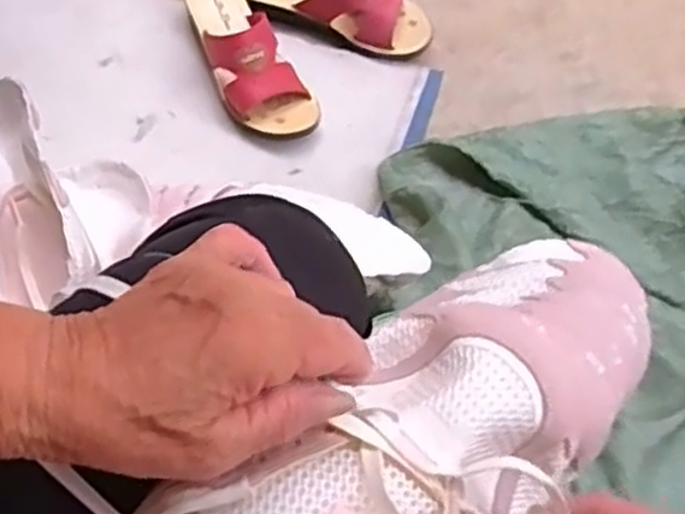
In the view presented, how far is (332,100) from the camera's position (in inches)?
36.80

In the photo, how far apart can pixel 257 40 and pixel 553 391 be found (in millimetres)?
612

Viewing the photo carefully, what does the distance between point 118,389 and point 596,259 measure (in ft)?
1.009

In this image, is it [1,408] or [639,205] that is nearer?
[1,408]

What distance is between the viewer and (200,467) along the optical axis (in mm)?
280

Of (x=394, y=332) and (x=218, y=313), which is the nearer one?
(x=218, y=313)

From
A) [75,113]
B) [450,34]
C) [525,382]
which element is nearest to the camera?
[525,382]

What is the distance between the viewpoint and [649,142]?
932 millimetres

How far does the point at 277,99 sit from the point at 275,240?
0.527 metres

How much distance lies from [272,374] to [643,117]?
0.776 m

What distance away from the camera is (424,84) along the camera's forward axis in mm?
961

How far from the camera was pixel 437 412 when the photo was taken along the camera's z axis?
34.2cm

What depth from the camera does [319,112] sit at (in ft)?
2.992

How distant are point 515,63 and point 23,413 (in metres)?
0.843

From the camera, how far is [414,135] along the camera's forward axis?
3.049 ft

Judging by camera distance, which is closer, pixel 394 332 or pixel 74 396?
pixel 74 396

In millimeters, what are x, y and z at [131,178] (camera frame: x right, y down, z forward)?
(-160, -59, 628)

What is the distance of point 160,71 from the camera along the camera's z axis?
0.928 meters

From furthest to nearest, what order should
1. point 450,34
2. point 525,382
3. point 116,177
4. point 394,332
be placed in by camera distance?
point 450,34
point 116,177
point 394,332
point 525,382

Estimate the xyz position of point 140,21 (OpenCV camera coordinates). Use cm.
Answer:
(-23.2, -27.2, 94.7)

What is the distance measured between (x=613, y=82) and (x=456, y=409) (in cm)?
74.0

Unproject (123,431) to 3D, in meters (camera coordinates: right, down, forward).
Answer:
(-0.071, 0.056, 0.269)

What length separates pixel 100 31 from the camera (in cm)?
93.9
